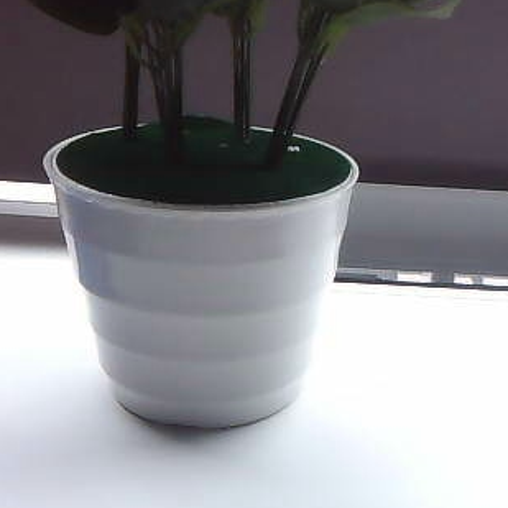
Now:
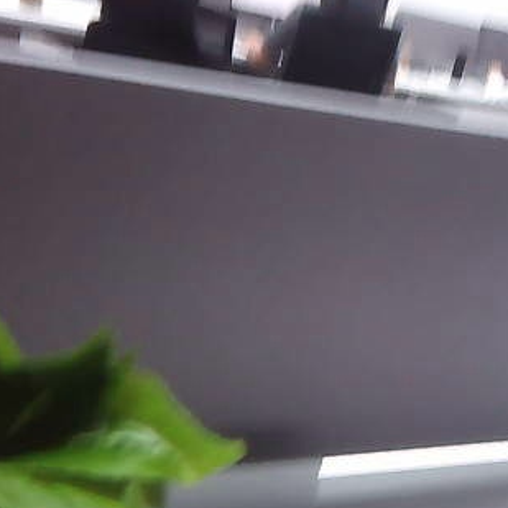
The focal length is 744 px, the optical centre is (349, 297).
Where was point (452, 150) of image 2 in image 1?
out of view
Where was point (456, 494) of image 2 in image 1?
out of view
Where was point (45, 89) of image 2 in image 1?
out of view
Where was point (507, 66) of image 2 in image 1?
out of view
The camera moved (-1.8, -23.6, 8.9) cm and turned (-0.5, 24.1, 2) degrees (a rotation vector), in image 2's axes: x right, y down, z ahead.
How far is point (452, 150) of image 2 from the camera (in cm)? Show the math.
In image 1: out of view, so can't triangulate
Depth by eye ~ 58.9 cm
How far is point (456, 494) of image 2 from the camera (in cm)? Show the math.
In image 1: out of view, so can't triangulate
Depth by eye ~ 70.3 cm
